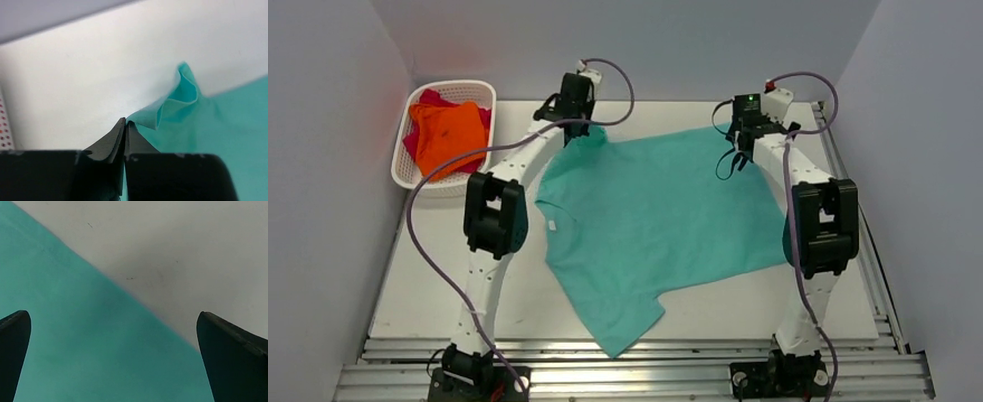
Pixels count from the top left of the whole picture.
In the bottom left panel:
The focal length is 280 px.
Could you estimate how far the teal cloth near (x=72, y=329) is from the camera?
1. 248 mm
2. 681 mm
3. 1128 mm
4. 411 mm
1.
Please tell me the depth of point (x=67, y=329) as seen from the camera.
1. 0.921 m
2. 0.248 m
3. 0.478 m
2.
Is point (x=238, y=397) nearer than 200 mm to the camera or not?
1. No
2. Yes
2.
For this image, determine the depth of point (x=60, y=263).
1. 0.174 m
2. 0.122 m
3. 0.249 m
3.
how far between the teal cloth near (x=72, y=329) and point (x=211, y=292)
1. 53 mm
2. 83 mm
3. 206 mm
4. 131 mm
4.
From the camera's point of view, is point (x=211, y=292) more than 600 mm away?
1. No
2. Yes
1.
